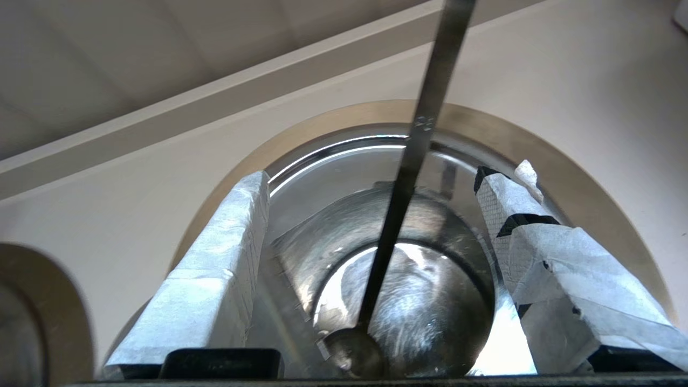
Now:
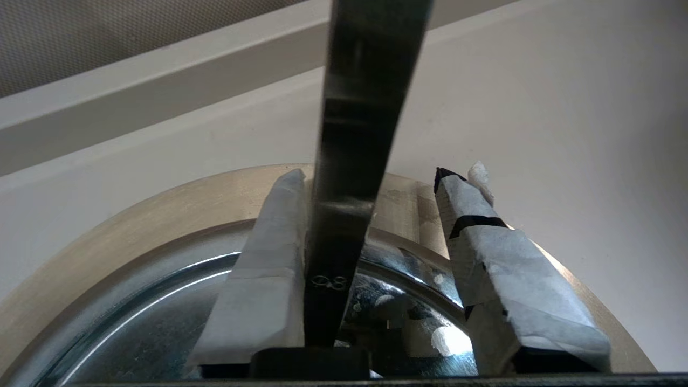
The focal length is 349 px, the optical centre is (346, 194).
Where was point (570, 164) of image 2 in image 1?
[564, 91]
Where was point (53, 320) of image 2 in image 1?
[274, 165]
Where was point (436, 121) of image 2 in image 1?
[478, 74]
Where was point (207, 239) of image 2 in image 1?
[349, 131]
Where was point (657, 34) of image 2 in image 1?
[630, 16]
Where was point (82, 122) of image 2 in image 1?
[285, 82]
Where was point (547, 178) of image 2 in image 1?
[548, 99]
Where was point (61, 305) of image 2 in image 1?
[278, 159]
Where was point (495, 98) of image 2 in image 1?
[516, 60]
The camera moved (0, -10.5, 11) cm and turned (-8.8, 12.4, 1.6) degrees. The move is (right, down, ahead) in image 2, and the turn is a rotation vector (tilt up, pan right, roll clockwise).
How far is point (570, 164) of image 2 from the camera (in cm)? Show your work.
In image 1: (564, 91)
Lens distortion: small
With the camera's turn undone = (564, 91) rotated by (8.8, -12.4, -1.6) degrees = (476, 39)
Shift in y = 39 - 164 = -125 px
Pixels from centre = 39 - 194 = -155 px
Depth = (focal length * move down - pixels from centre * move ahead) / shift = (349 * (-10.5) - (-155) * 11) / (-125) = (-3664.5 - (-1705)) / (-125) = -1959.5 / (-125) = 15.7 cm
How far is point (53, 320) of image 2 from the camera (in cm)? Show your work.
In image 1: (274, 165)
Lens distortion: small
With the camera's turn undone = (274, 165) rotated by (8.8, -12.4, -1.6) degrees = (185, 109)
Shift in y = 109 - 320 = -211 px
Pixels from centre = 109 - 194 = -85 px
Depth = (focal length * move down - pixels from centre * move ahead) / shift = (349 * (-10.5) - (-85) * 11) / (-211) = (-3664.5 - (-935)) / (-211) = -2729.5 / (-211) = 12.9 cm
